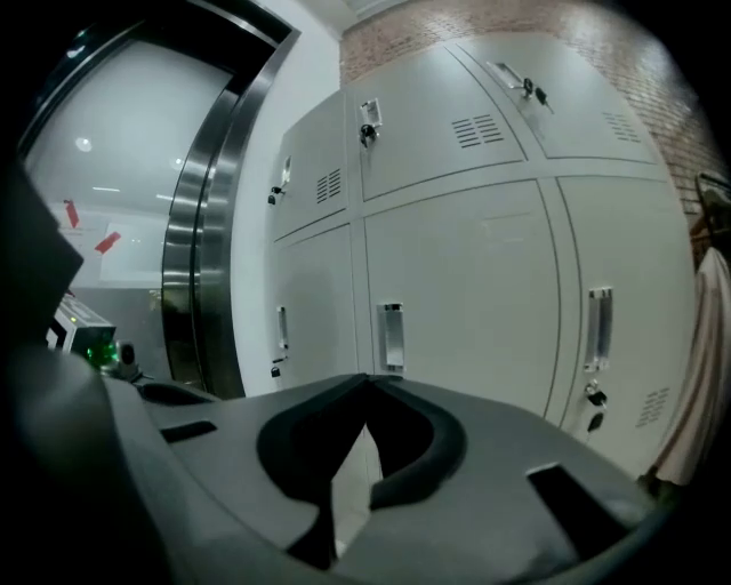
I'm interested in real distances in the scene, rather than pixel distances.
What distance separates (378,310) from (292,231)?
29.1 cm

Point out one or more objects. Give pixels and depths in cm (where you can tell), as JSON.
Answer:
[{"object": "handle", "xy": [391, 335], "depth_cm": 25.6}, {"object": "steel-framed dark doorway", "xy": [206, 251]}]

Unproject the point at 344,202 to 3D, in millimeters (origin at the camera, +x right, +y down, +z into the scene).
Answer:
(-42, -165, 303)

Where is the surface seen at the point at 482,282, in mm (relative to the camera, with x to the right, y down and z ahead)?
(143, -9, 189)

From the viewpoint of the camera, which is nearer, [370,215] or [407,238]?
[407,238]

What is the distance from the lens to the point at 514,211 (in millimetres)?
163

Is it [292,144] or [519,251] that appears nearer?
[519,251]

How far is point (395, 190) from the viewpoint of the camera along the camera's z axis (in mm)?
250

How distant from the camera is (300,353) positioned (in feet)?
1.227

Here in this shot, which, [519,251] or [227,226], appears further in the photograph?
[227,226]

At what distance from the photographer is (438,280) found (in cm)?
21.9

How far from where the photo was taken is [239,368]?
36.0cm

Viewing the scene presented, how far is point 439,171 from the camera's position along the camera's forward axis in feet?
0.691

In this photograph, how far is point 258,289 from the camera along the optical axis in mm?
452

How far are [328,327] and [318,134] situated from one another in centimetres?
49.7

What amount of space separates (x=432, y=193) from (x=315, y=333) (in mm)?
327

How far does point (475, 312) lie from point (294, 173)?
533mm

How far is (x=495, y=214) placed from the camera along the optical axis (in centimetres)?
17.7
